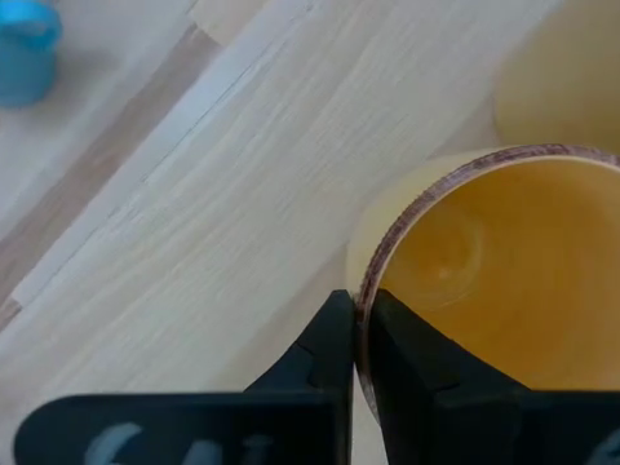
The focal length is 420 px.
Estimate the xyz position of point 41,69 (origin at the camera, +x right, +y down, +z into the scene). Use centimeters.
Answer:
(-19.5, -11.9, 30.8)

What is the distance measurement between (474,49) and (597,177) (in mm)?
122

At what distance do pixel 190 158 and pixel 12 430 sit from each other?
16.7 centimetres

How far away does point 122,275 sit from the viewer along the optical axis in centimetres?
20.6

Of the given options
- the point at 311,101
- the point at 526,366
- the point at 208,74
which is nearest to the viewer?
the point at 526,366

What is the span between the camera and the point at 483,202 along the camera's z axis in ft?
0.51

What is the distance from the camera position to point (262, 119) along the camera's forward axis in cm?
19.9

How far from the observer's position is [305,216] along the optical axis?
206mm

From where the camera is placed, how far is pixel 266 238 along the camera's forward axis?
20.6 cm

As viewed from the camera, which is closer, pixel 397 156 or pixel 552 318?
pixel 552 318

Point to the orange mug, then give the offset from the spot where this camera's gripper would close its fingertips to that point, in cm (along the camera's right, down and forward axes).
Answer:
[536, 270], offset (6.8, -0.7, 3.7)

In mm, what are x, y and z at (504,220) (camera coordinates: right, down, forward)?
(72, -5, 153)

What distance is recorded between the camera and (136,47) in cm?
33.3

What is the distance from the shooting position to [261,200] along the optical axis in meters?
0.20

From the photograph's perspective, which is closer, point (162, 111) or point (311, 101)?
point (311, 101)

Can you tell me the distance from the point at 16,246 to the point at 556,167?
39.0 centimetres

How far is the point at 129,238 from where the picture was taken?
0.668ft

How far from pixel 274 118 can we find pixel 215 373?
0.430ft
